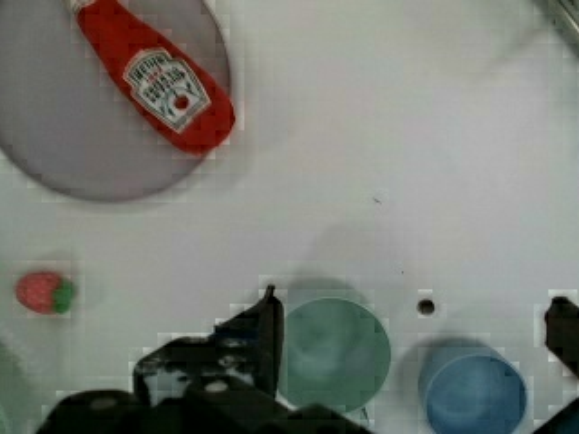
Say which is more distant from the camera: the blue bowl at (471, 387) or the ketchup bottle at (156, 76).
The blue bowl
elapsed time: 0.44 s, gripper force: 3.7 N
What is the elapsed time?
The elapsed time is 0.44 s.
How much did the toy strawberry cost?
Can't tell from the photo.
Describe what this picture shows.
A black robot gripper is over a white table with a red Heinz bottle on a round plate, a small strawberry, and green and blue round containers.
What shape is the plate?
The plate is round.
